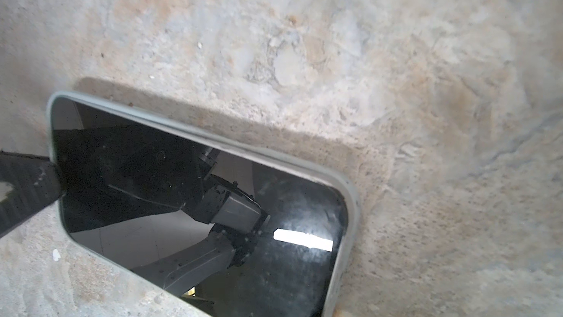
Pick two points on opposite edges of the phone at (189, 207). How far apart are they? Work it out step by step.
True size ≈ 7.9 cm
Edge pixels: (164, 289), (213, 134)
Size in pixels = √((213 - 164)² + (289 - 134)²) = 163 px
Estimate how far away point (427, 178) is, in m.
0.087
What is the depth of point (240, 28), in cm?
9.6
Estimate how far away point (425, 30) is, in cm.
7.8
